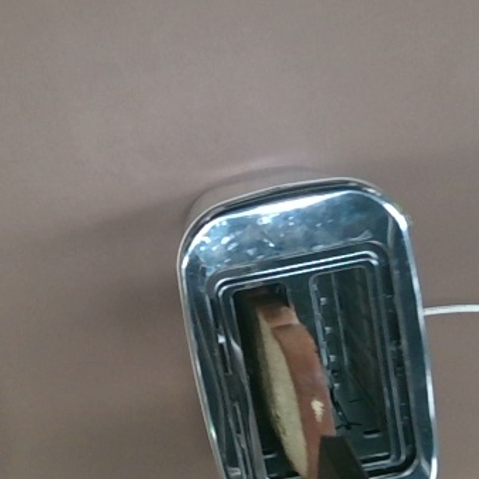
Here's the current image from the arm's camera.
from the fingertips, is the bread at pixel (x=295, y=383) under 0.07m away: no
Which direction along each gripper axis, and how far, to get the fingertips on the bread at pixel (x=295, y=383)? 0.067m to the right, 0.034m down, 0.143m forward
